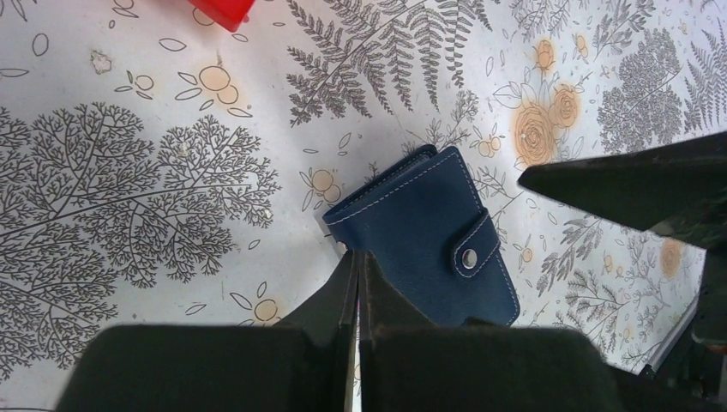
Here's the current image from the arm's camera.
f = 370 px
- What distance is the spot at pixel (x=9, y=140) from the camera at in centimeters?
- Depth: 11.4 centimeters.
- What distance is the spot at pixel (x=188, y=72) from the camera at in centimeters?
- Depth: 13.9 centimeters.
- What distance is the spot at pixel (x=504, y=255) from the camera at in centimeters?
- Depth: 22.8 centimeters.
- What distance is the spot at pixel (x=102, y=124) from the camera at in centimeters?
- Depth: 12.6 centimeters.
- What distance is the spot at pixel (x=462, y=112) from the camera at in centimeters?
- Depth: 20.8 centimeters.
- What distance is the spot at pixel (x=670, y=76) from the camera at in centimeters?
- Depth: 33.4 centimeters.
